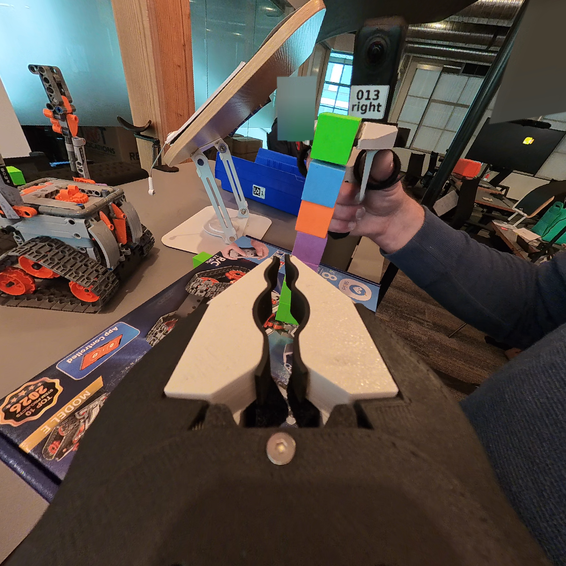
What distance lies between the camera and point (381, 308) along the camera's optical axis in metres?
2.154

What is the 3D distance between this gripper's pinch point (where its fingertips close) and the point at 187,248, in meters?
0.328

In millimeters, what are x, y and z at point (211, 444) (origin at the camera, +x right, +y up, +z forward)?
(-15, -34, 50)

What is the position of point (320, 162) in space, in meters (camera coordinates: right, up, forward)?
(0.025, 0.081, 0.160)

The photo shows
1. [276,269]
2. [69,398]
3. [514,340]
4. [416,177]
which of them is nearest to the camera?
[276,269]

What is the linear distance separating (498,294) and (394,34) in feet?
1.036

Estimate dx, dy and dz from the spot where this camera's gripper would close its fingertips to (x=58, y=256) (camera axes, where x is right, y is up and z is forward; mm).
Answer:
(-246, 14, 108)

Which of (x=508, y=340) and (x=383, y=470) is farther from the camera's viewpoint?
(x=508, y=340)

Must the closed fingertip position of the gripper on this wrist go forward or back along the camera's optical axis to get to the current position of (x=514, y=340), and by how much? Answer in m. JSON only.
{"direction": "forward", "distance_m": 0.180}

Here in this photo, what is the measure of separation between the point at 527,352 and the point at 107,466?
1.095 feet

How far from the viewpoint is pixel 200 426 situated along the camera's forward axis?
59mm

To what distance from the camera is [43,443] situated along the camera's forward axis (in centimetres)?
13.9

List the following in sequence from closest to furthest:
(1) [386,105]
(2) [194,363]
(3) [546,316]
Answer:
(2) [194,363], (1) [386,105], (3) [546,316]

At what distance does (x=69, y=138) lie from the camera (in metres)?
0.280

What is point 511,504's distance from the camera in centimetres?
16.1

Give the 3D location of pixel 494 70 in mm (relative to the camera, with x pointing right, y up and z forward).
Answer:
(629, 632, 708)

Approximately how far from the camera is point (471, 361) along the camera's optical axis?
1795 millimetres

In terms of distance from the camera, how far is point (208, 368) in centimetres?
7.0

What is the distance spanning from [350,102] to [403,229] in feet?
0.535

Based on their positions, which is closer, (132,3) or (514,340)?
(514,340)

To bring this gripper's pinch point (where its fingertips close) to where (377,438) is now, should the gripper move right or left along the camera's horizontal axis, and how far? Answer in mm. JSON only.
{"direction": "right", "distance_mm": 20}

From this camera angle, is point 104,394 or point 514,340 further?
point 514,340

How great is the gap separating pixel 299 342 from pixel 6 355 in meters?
0.320

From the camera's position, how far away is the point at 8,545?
144 mm

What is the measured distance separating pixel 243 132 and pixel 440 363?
408.0 centimetres

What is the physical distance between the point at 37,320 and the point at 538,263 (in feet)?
8.480

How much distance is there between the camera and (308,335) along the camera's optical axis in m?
0.081
